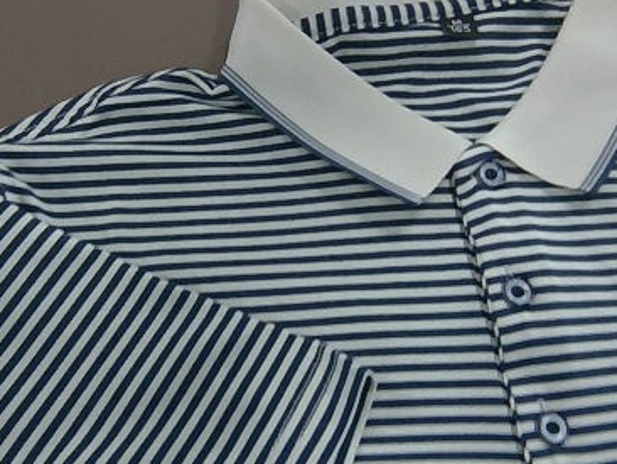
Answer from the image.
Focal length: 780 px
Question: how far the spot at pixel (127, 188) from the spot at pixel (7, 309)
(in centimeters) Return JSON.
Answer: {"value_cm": 6.5}

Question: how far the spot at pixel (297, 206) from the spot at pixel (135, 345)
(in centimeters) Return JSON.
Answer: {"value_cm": 8.3}

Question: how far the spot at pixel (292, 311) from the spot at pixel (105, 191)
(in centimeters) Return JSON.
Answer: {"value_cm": 8.8}

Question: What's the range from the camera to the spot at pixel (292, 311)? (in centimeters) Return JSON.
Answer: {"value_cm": 29.4}

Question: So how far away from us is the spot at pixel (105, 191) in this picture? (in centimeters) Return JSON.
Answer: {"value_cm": 30.6}

